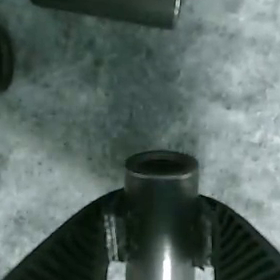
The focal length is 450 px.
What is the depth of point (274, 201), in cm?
13.1
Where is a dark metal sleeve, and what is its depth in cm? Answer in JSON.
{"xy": [160, 226], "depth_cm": 10.5}
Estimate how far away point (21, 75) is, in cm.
12.0
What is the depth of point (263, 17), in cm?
11.4
